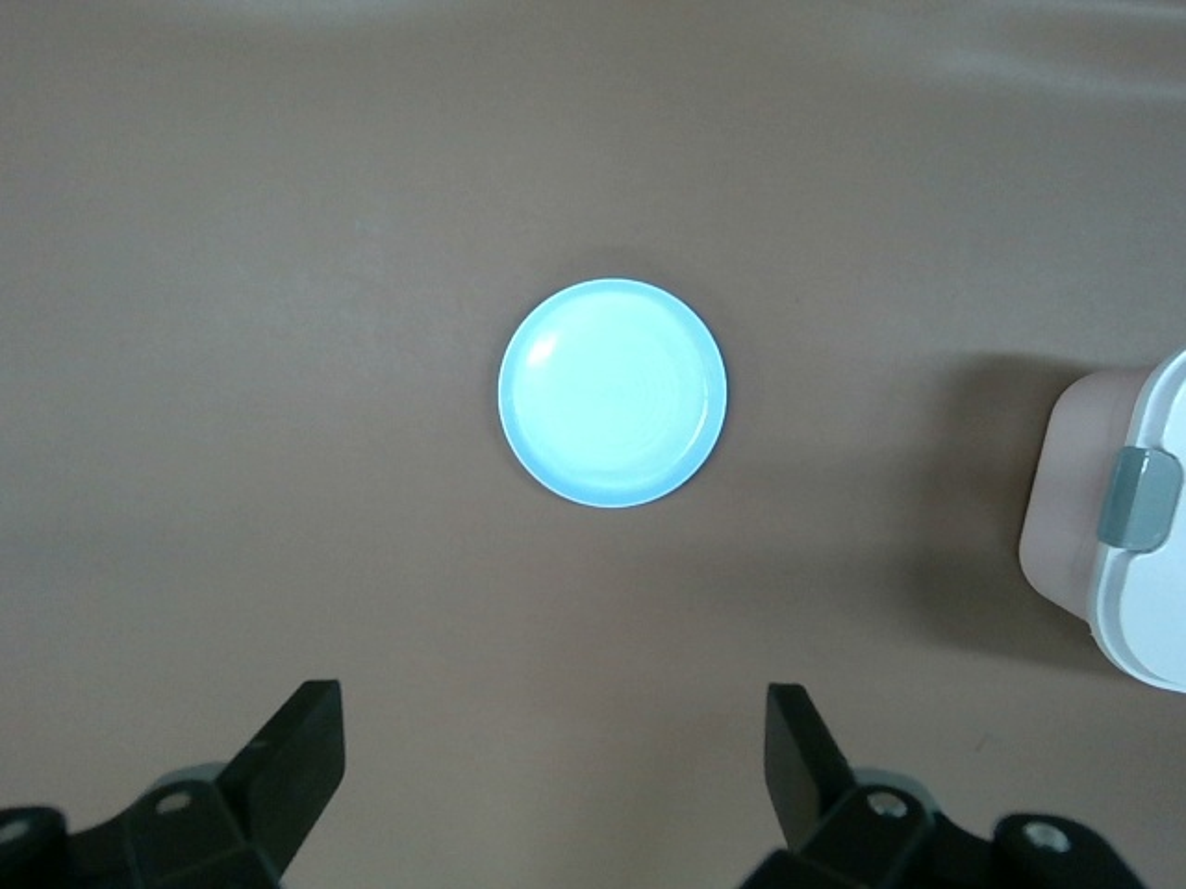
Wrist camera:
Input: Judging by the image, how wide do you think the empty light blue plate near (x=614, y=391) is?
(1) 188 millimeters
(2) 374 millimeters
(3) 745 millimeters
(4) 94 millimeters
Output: (1)
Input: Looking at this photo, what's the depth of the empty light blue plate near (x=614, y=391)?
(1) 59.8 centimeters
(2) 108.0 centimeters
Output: (1)
